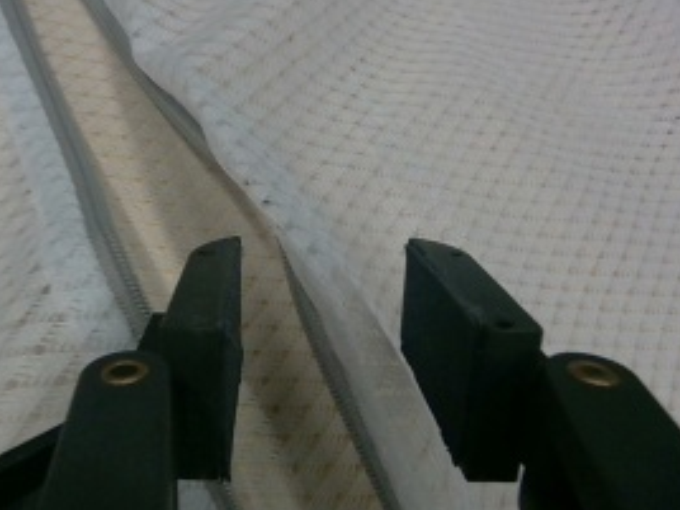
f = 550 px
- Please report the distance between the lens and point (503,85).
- 0.191 metres
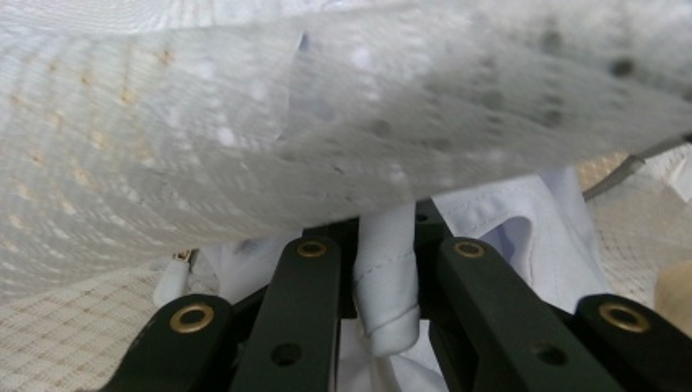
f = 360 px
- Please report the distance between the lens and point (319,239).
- 0.077 metres
